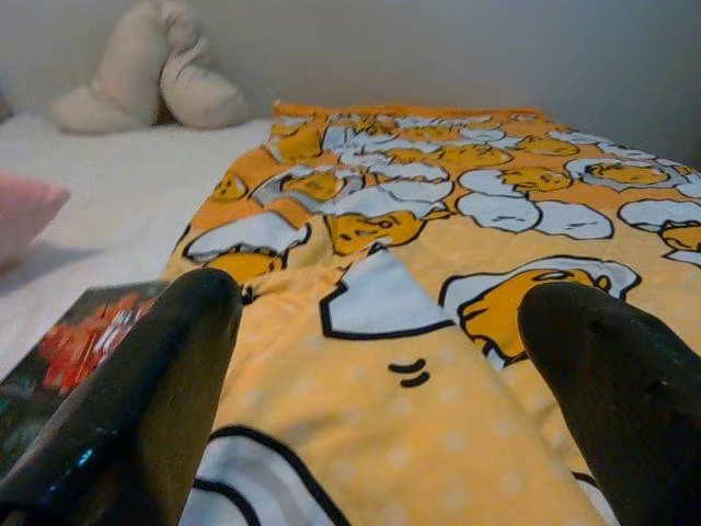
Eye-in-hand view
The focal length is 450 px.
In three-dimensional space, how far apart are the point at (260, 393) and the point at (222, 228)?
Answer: About 32.7 cm, straight-line.
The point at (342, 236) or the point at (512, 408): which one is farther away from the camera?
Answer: I'd go with the point at (342, 236).
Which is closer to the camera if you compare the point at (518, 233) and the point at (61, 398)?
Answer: The point at (61, 398), it seems.
